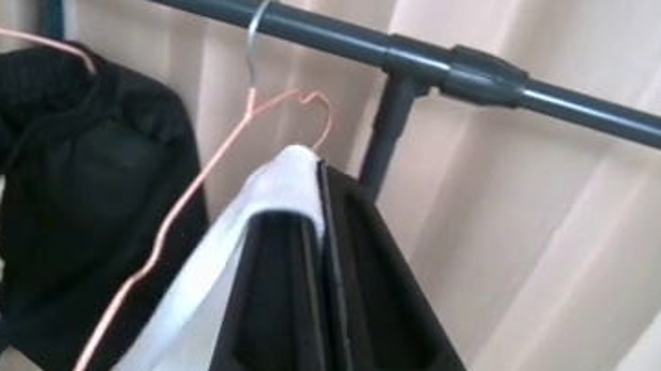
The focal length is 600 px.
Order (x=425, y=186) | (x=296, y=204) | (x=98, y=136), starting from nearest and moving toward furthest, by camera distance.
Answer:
(x=296, y=204) → (x=98, y=136) → (x=425, y=186)

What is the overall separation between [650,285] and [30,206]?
67.0 centimetres

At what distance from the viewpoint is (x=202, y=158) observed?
709mm

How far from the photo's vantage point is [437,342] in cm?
8.8

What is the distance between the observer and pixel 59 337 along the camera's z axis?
2.328 ft

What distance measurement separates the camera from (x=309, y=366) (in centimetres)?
8.3

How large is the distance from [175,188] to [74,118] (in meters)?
0.151

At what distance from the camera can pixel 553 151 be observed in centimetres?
64.2

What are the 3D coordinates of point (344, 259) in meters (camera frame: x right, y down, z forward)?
(0.002, 0.013, 0.103)

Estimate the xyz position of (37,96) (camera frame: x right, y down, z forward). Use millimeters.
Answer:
(-282, -86, 554)

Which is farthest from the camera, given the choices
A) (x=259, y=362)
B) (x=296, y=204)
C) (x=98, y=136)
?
(x=98, y=136)

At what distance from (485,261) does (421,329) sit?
2.197 feet

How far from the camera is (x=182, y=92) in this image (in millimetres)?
676

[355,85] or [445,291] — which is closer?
[355,85]

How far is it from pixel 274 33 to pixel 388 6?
0.690 feet

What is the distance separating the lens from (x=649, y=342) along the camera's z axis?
28.13 inches

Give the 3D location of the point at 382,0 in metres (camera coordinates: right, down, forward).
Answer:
(0.048, -0.175, 0.589)

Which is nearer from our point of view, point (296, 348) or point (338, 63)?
point (296, 348)

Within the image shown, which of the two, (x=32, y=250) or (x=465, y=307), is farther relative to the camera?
(x=465, y=307)

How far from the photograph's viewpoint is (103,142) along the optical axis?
0.582 meters

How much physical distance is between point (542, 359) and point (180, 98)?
58.1 cm

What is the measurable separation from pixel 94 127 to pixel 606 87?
48.7 cm

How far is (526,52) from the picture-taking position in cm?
62.4
